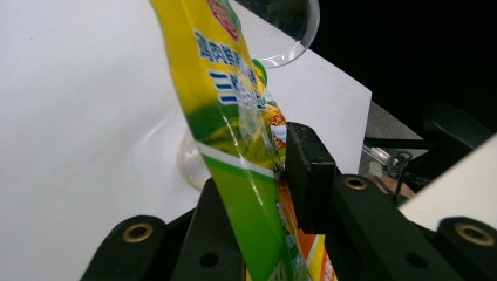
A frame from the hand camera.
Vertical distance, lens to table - 25.7 cm.
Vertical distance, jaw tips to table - 17.1 cm.
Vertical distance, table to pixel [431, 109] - 7.5 cm.
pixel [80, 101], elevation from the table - 0.0 cm.
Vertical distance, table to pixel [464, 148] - 8.1 cm.
